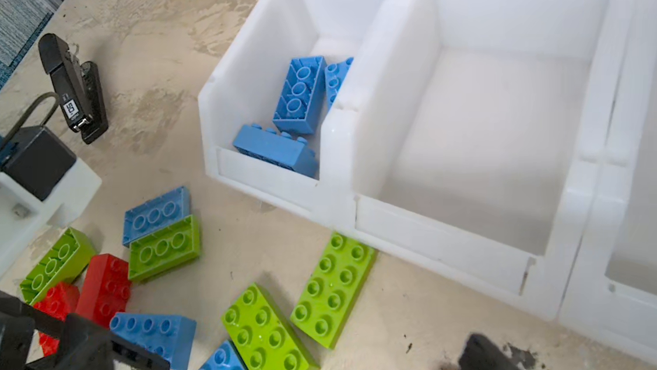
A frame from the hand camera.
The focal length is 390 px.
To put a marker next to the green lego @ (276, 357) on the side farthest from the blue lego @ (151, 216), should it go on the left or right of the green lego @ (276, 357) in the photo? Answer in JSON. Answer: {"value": "right"}
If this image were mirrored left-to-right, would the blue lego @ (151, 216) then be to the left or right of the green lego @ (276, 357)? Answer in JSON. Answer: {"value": "right"}
